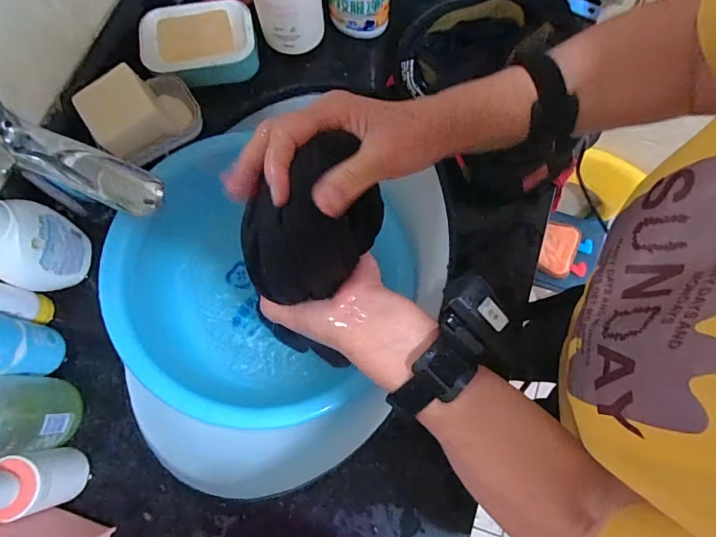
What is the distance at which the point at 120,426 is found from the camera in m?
0.43

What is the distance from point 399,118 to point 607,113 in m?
0.16

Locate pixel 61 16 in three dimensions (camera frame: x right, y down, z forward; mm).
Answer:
(-298, -253, 452)

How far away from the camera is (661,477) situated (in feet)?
0.56

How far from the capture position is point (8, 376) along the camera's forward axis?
15.31 inches

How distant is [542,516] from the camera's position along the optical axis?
0.768ft

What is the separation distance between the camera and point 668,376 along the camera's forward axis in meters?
0.18

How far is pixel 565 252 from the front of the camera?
3.338 feet

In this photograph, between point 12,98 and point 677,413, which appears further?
point 12,98

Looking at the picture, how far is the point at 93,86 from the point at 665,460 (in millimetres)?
567

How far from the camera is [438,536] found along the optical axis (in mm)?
383

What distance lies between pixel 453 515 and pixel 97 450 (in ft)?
1.16

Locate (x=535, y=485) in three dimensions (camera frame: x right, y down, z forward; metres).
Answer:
(0.107, 0.130, 0.240)

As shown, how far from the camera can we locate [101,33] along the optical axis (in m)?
0.51

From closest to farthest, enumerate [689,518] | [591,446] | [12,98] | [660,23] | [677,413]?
1. [689,518]
2. [677,413]
3. [591,446]
4. [660,23]
5. [12,98]

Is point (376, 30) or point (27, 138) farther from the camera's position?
point (376, 30)

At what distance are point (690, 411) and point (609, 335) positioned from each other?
0.212 feet

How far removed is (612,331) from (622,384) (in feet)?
0.11

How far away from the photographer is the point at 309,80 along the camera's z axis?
53.6 cm

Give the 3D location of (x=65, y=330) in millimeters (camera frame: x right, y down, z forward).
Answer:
(-309, 67, 457)

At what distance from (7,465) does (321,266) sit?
31.6 centimetres

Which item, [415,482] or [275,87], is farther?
[275,87]

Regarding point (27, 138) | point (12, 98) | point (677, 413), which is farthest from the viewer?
point (12, 98)
